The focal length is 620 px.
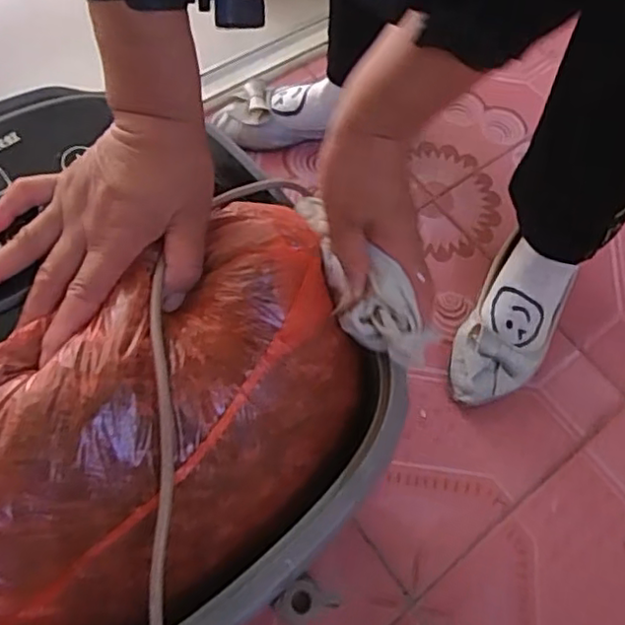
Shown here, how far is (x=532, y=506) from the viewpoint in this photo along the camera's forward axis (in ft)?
1.984

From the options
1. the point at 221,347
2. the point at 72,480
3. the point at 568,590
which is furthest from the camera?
the point at 568,590

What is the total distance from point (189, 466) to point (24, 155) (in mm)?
228

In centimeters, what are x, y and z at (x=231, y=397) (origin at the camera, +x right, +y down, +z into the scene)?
(-4.4, 4.5, 34.2)

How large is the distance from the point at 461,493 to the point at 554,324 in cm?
20.3

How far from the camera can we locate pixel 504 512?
0.598m

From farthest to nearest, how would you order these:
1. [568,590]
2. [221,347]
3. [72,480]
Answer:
1. [568,590]
2. [221,347]
3. [72,480]

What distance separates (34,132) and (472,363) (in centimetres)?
44.0

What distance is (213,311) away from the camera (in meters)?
0.350

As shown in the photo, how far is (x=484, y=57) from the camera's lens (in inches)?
12.21

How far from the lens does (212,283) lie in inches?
13.99

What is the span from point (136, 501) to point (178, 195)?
0.164 m

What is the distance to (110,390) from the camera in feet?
1.038

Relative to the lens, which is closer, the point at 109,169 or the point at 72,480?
the point at 72,480

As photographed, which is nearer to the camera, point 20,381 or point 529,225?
point 20,381

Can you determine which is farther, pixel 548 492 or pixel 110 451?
pixel 548 492

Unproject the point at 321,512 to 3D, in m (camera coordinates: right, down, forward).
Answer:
(0.005, 0.109, 0.356)

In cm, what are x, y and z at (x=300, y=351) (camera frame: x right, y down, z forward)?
(-0.7, 2.1, 36.1)

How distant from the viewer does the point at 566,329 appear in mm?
692

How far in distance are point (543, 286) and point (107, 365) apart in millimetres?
461

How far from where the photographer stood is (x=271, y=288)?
347 millimetres

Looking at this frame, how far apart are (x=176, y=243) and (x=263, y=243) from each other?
53 mm

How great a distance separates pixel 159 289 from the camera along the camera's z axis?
13.84 inches
